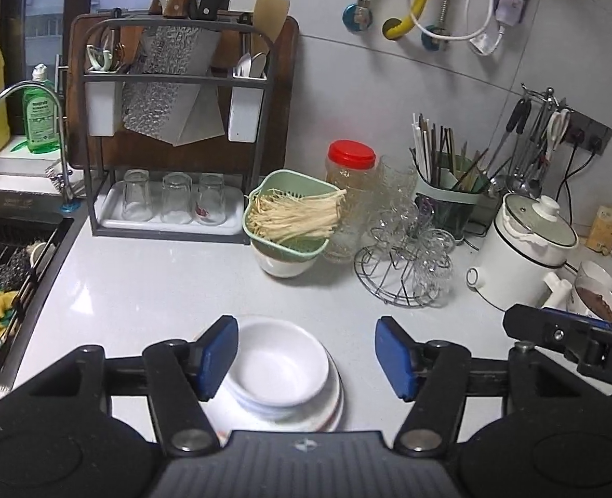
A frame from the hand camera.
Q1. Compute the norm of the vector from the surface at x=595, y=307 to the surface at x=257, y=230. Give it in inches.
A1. 28.3

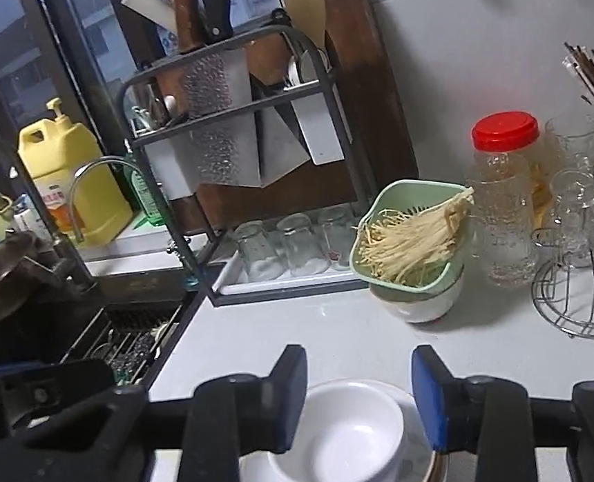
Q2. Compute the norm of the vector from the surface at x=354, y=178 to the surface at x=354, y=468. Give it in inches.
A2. 13.1

